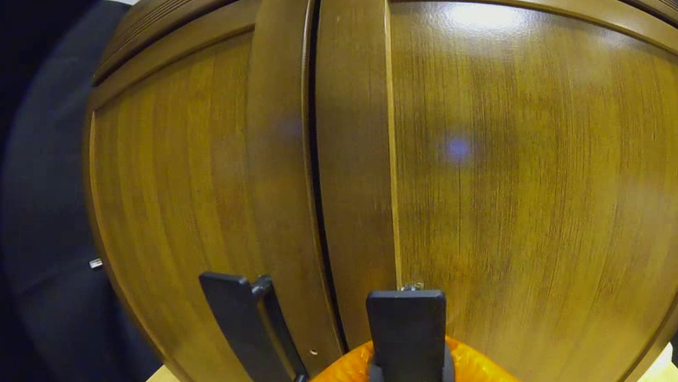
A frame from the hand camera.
Can you measure the spot at (x=493, y=208) to the spot at (x=481, y=269) (cm)? Round it. 5 cm.
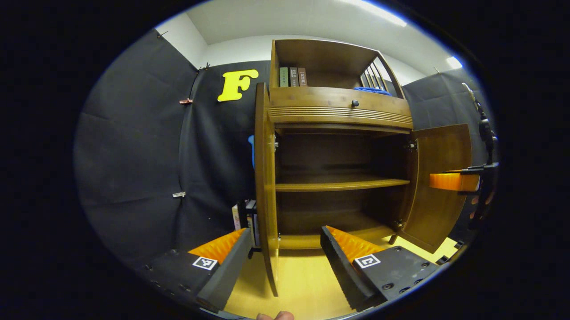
Can you measure the spot at (x=258, y=113) to the spot at (x=388, y=127) (cm)? Round it. 49 cm.
